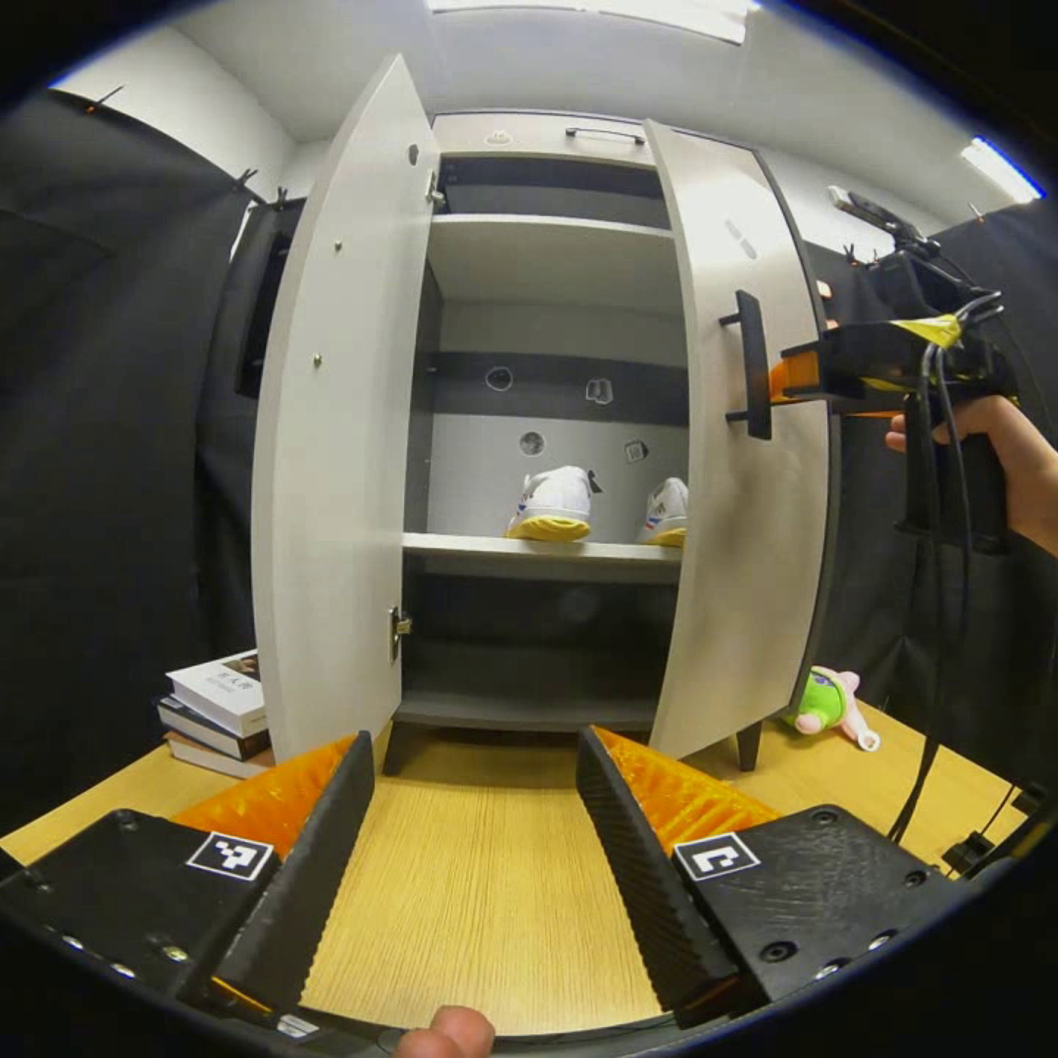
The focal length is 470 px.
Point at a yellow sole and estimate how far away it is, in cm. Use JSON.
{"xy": [542, 526], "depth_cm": 45.1}
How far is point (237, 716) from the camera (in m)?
0.450
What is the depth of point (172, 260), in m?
0.636
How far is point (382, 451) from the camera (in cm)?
42.3
